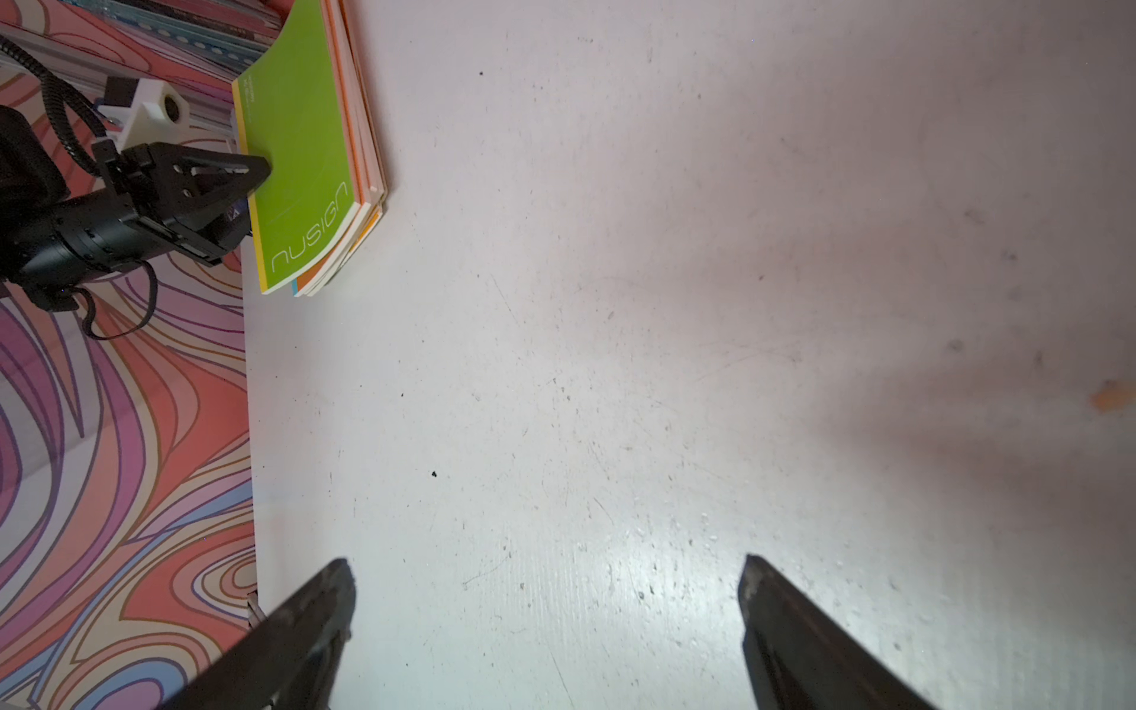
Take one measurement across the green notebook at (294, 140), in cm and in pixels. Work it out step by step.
Real size ≈ 21.0 cm
Endpoints: (279, 36), (312, 264)
Size in pixels = sqrt((312 - 279)^2 + (264 - 36)^2) = 230 px
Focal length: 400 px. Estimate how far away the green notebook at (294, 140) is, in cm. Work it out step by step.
Distance from the camera = focal length * real size / size in pixels = 400 * 21.0 / 230 = 36.5 cm
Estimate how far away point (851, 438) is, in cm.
12.0
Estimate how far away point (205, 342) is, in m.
0.624
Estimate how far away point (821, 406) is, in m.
0.125
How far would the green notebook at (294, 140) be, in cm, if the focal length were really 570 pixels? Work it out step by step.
Distance from the camera = focal length * real size / size in pixels = 570 * 21.0 / 230 = 52.0 cm
